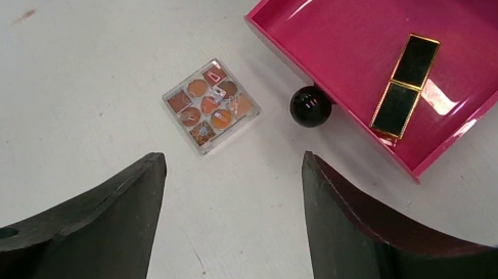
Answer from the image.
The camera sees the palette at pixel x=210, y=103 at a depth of 37.7 centimeters.
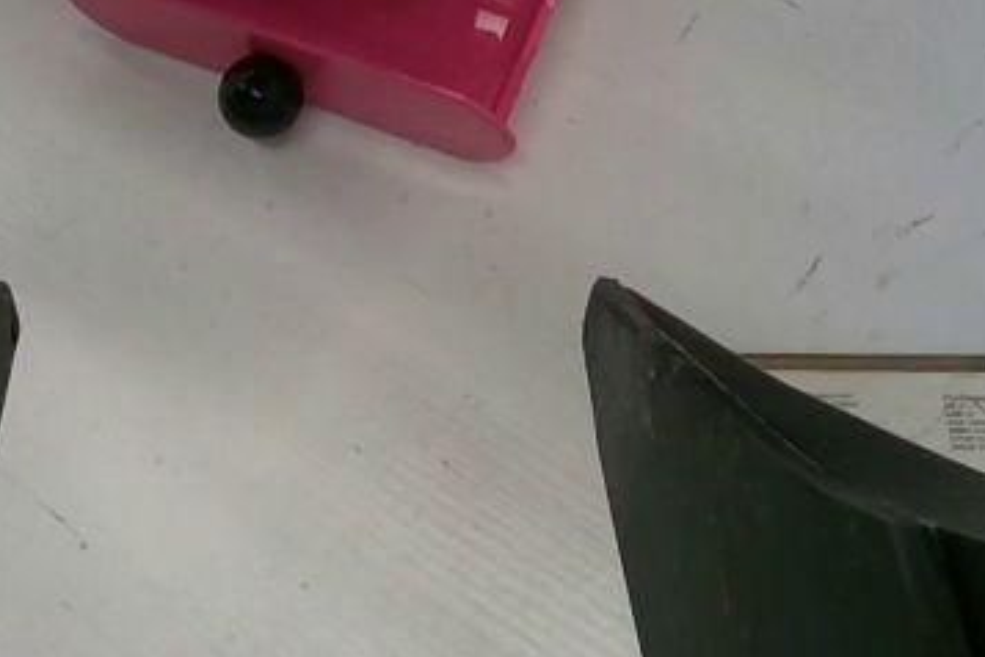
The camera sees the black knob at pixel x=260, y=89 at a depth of 37.4 centimeters.
